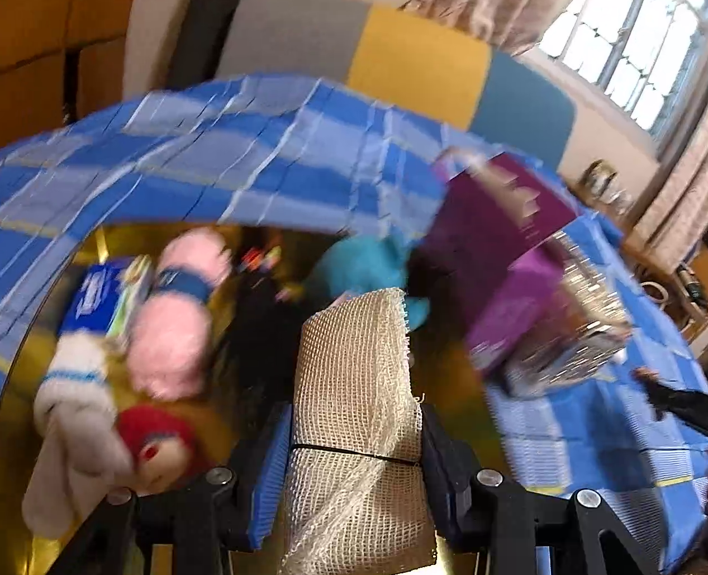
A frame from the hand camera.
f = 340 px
Query: Based on this photo, what's the distance between the turquoise plush at pixel (x=367, y=266) and the sparkling silver tissue box at pixel (x=579, y=322) in cm? Digits only.
Result: 16.2
Query: Are the camera and the sparkling silver tissue box at pixel (x=579, y=322) separated by more than 10 centimetres?
Result: yes
Query: closest to cam between the blue checked cloth at pixel (x=188, y=154) and the spot at pixel (x=535, y=282)?
Result: spot at pixel (x=535, y=282)
Query: From the white plush at pixel (x=71, y=411), how far is the blue checked cloth at pixel (x=188, y=154) in cm? Digits only.
Result: 41.3
Query: Tell me how far into the scene the white plush at pixel (x=71, y=411) sits, measured from the camera. Answer in cm. Digits only.
Result: 12.6
Query: Straight-line distance, the red plush at pixel (x=160, y=445) to the purple box at pixel (x=501, y=260) in cm? Digits only.
Result: 21.6
